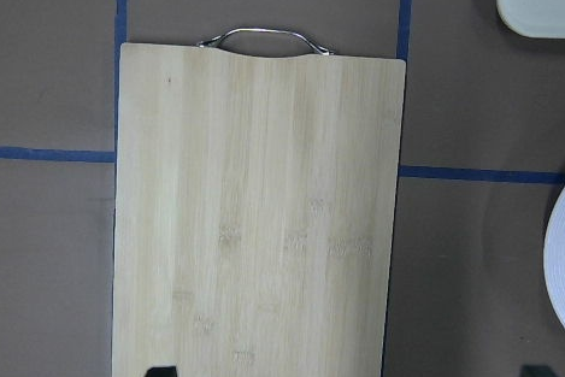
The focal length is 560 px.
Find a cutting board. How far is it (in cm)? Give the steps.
Position in the image: (255, 190)
Edges: (116, 229), (389, 246)
Span in the image = sqrt((389 - 116)**2 + (246 - 229)**2) = 274 px
Real span ~ 24.2 cm
Distance = focal length * real span / span in the image = 560 * 24.2 / 274 = 49.5 cm
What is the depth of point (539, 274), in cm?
49.8
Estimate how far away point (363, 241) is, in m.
0.491
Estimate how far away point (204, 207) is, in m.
0.490
